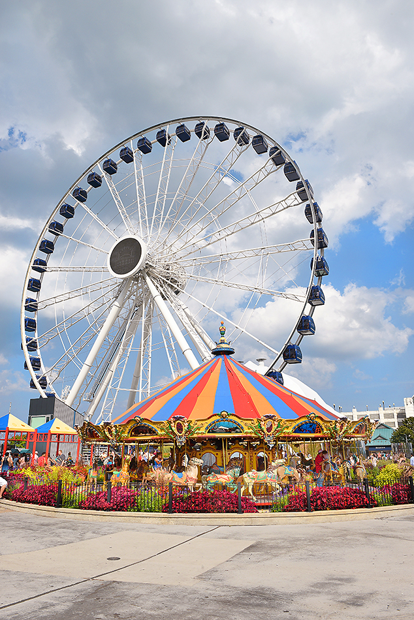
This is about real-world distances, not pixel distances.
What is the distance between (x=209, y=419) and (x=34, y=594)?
33.5 ft

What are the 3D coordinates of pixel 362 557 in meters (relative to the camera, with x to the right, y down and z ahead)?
(2.66, 4.23, 7.97)

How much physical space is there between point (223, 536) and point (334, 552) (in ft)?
9.24

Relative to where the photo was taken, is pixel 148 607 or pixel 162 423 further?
pixel 162 423

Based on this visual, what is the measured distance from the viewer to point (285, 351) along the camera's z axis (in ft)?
88.2

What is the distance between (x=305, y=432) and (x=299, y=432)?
0.89ft

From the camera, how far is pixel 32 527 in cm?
1156

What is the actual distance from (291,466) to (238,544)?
30.8ft

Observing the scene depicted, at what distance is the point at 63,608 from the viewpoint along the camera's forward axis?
5.45 m

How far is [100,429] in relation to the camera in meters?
18.0

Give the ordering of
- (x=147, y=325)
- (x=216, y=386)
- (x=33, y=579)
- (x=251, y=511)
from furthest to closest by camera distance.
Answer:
1. (x=147, y=325)
2. (x=216, y=386)
3. (x=251, y=511)
4. (x=33, y=579)

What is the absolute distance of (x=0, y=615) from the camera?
5.25 metres

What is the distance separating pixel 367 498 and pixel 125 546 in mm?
7376

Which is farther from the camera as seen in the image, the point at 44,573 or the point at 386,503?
the point at 386,503

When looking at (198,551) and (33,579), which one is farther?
(198,551)

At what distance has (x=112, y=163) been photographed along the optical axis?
32.0m

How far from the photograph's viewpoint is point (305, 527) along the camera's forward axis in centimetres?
1135

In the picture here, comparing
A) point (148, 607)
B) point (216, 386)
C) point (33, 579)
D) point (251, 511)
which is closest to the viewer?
point (148, 607)

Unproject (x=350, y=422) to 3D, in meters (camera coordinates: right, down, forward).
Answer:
(5.36, 4.21, 17.41)

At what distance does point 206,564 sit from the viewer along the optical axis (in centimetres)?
762

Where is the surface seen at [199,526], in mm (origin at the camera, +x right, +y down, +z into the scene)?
(-190, 5465, 11750)

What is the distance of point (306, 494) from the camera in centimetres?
1286

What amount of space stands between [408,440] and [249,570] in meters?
71.9
